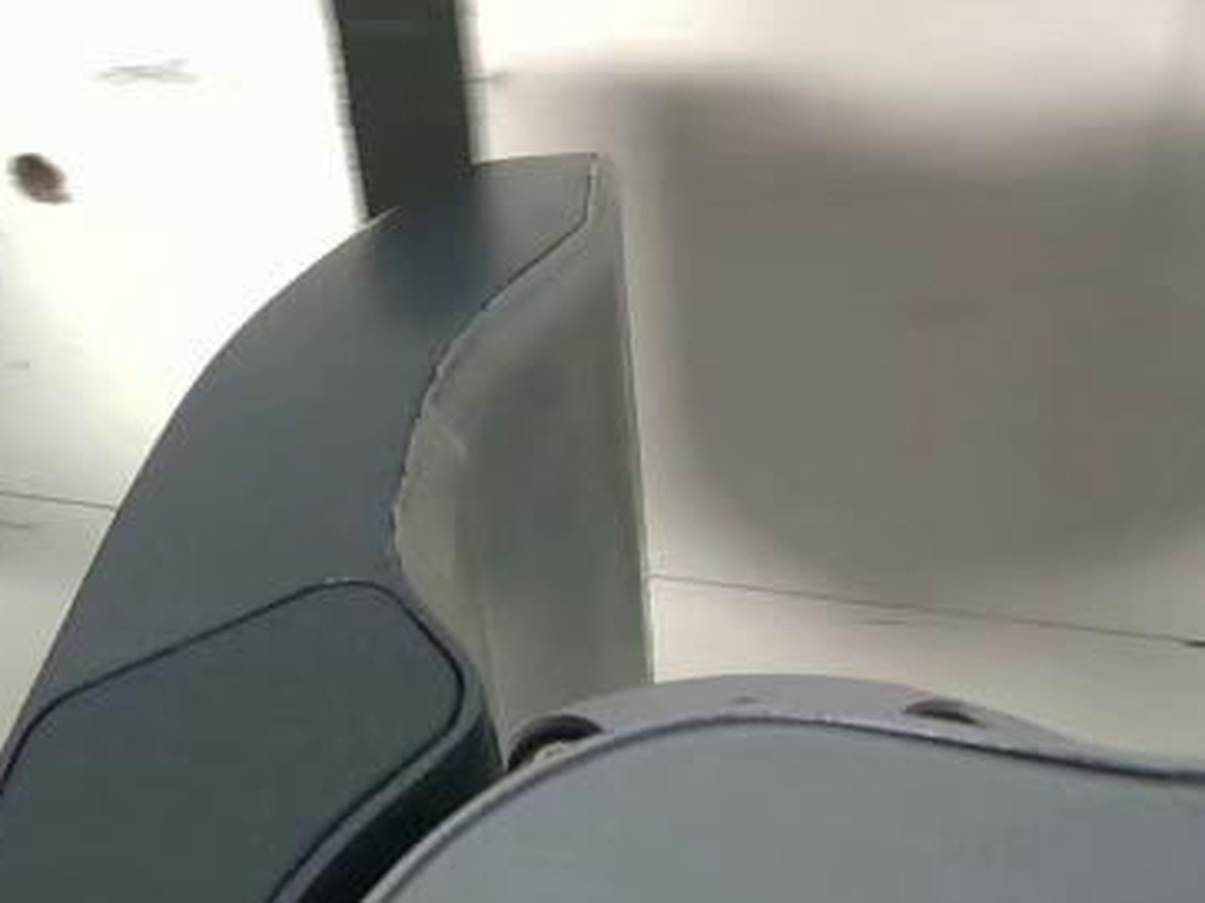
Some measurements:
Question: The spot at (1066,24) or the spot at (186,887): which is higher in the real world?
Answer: the spot at (186,887)

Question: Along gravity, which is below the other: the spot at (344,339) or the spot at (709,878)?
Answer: the spot at (344,339)

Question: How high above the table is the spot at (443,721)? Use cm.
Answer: 11.7 centimetres

